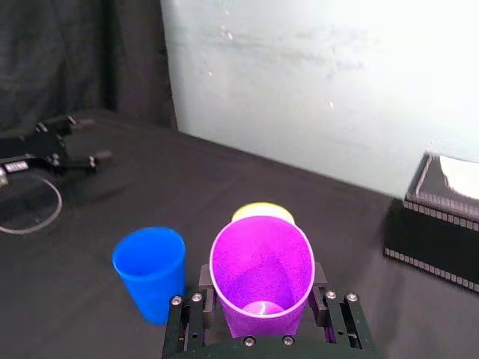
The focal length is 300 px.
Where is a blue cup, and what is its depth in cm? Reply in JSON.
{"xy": [148, 257], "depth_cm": 30.4}
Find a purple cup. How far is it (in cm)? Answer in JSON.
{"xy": [262, 259], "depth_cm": 19.1}
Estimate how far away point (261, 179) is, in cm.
52.4
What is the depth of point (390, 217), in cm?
43.3
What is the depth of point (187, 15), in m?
0.870
